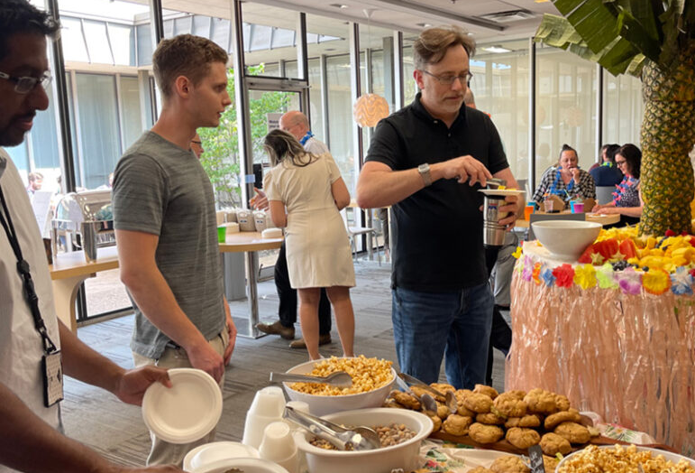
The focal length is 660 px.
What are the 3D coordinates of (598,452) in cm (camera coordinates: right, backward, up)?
(45, -114, -39)

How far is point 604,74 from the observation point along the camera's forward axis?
9.95 m

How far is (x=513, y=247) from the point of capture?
4.71 metres

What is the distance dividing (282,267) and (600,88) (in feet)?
23.0

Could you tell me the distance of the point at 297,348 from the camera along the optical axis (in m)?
5.02

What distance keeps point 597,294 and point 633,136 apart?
924 cm

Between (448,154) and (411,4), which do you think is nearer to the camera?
(448,154)

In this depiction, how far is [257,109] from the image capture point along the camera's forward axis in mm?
7489

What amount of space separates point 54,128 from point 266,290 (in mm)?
2684

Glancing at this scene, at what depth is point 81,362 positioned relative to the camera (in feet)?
4.50

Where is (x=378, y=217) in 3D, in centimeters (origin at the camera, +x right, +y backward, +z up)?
(38, -804, 24)

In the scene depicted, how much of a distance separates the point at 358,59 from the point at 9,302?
8235 millimetres

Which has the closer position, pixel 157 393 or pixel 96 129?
pixel 157 393

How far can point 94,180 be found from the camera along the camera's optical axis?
6377 mm

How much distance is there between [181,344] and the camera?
1821mm

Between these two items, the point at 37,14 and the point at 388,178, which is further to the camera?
the point at 388,178

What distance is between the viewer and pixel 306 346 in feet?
15.9

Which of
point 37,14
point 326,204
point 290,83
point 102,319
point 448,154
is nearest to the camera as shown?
point 37,14

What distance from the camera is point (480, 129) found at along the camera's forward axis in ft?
7.75

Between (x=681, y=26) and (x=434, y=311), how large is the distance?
3.77ft

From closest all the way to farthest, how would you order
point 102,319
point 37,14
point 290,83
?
1. point 37,14
2. point 102,319
3. point 290,83

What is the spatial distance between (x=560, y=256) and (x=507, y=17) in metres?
7.84

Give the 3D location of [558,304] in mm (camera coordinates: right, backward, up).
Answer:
(599, -1836, -193)
